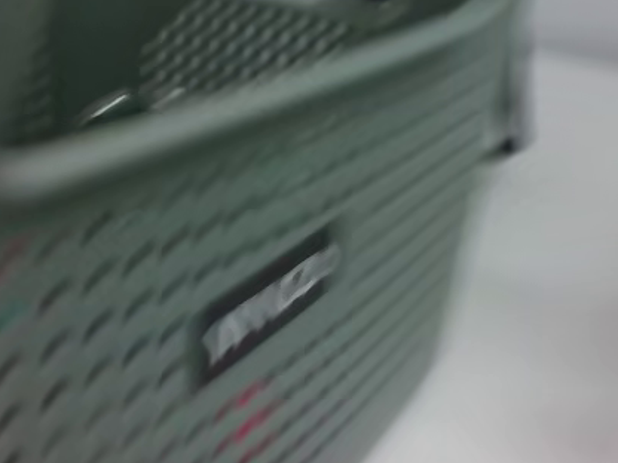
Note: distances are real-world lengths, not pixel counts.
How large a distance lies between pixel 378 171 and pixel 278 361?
0.201 ft

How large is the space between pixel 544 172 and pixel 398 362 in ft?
1.05

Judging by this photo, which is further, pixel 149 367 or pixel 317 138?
pixel 317 138

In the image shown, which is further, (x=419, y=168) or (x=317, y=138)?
(x=419, y=168)

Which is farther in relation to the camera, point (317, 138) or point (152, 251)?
point (317, 138)

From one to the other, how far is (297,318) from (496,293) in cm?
23.8

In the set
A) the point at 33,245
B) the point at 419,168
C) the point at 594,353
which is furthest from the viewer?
the point at 594,353

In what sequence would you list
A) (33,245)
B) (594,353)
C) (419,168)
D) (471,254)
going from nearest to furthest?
(33,245)
(419,168)
(594,353)
(471,254)

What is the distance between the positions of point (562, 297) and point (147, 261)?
1.055 feet

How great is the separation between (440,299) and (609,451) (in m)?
0.09

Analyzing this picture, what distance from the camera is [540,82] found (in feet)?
2.64

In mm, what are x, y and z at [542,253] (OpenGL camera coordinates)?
(126, -11, -504)

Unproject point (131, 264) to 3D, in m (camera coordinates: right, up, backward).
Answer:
(-0.035, -0.007, -0.179)

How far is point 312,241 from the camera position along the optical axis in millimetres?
237

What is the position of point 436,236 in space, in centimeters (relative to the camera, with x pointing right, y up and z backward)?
(4.4, -0.2, -32.1)

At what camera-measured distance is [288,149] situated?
8.36 inches

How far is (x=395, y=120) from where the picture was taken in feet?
0.85

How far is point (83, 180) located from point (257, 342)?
0.288 ft

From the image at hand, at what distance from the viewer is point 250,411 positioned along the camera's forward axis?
236mm

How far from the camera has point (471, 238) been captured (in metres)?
0.51

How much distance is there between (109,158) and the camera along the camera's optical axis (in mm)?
156

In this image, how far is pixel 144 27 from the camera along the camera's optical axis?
0.45m

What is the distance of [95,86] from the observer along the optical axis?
460mm
